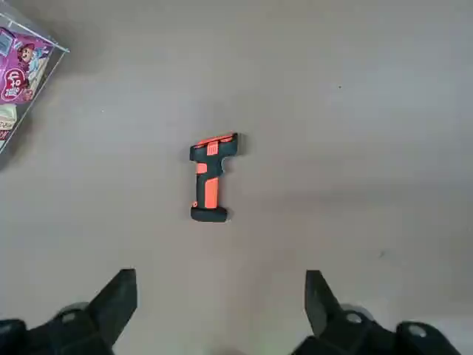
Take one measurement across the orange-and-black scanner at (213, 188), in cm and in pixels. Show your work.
Actual span ≈ 18.4 cm
Edges: (213, 137), (213, 221)
Apparent span = 221 − 137 = 84 px
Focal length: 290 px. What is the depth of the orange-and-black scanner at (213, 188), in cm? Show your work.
Depth = focal length × actual span / apparent span = 290 × 18.4 / 84 = 63.5 cm
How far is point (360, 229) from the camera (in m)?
0.651
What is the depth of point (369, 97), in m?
0.603
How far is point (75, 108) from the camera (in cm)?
60.4
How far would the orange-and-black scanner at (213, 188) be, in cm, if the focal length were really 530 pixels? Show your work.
Depth = focal length × actual span / apparent span = 530 × 18.4 / 84 = 116.1 cm
